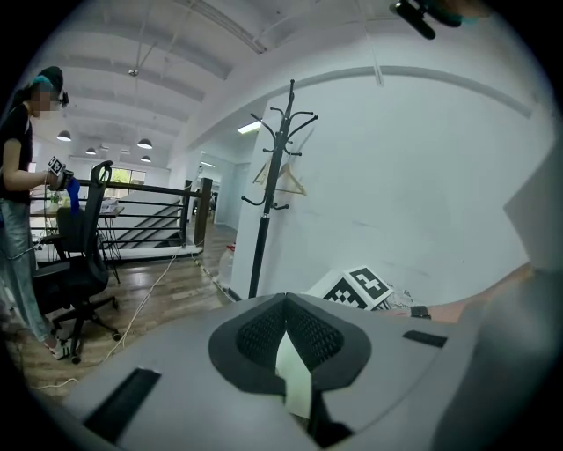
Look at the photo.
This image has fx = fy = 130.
The z-distance from the camera to pixel (170, 183) is 4004 mm.
Pixel (171, 267) lies at roughly 1455 mm from the camera.
The estimated depth of pixel (394, 221) from the camera is 531 mm.
In camera coordinates, pixel (200, 229) has a depth of 2080 mm.
For pixel (333, 158) versus pixel (279, 260), the deeper object is pixel (279, 260).
Pixel (359, 121) appears at a camera distance of 616 mm.
